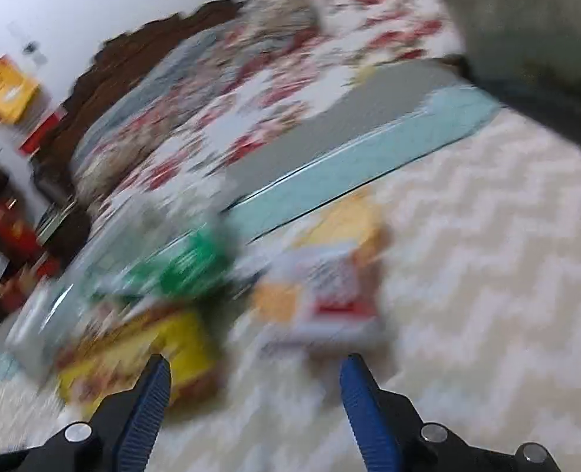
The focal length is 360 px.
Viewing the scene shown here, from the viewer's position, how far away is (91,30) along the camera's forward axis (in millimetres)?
1781

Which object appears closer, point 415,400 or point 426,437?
point 426,437

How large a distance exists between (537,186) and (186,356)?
0.230 metres

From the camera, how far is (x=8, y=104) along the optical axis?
164.4cm

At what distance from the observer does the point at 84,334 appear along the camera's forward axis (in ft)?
0.854

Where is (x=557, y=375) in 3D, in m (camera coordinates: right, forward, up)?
(0.111, 0.111, -0.051)

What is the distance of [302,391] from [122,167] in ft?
4.489

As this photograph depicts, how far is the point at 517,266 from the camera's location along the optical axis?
158 mm

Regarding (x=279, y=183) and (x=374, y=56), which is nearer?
(x=279, y=183)

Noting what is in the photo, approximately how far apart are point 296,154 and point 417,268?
0.238 metres

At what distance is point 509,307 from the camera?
5.75 inches

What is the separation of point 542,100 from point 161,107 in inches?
59.31

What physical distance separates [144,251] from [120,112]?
171.9 centimetres

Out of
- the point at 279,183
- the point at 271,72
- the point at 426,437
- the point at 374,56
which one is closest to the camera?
the point at 426,437

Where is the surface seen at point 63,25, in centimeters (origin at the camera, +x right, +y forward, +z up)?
(-135.6, 168.2, 138.6)

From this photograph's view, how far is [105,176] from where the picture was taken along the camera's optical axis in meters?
1.296

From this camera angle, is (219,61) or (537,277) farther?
(219,61)

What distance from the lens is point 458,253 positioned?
0.185 meters

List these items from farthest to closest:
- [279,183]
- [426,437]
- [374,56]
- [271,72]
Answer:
1. [271,72]
2. [374,56]
3. [279,183]
4. [426,437]

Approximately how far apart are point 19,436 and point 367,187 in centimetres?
42.2

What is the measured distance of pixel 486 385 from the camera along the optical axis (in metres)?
0.126

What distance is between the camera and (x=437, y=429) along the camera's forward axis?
0.073 meters

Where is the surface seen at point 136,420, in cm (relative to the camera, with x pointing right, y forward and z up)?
(-3.9, 7.9, -4.7)
